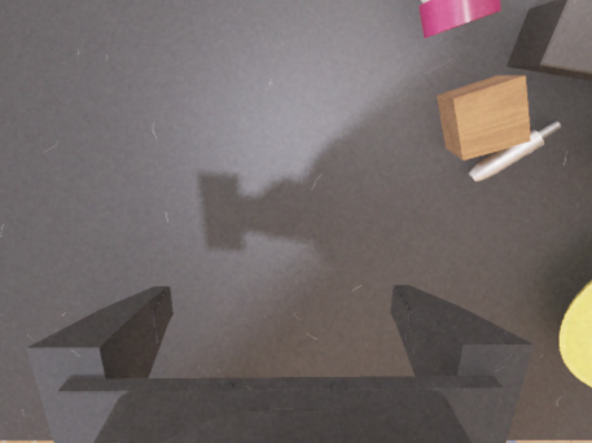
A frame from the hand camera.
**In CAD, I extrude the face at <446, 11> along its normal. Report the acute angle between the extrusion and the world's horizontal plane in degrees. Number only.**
56

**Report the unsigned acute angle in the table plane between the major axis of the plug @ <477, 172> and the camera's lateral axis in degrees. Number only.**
39

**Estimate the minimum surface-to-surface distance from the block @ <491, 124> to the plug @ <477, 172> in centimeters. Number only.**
0.4

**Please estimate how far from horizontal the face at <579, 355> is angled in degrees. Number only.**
46

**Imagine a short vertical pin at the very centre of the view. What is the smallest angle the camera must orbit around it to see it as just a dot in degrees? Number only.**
24

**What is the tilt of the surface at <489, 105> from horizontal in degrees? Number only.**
0

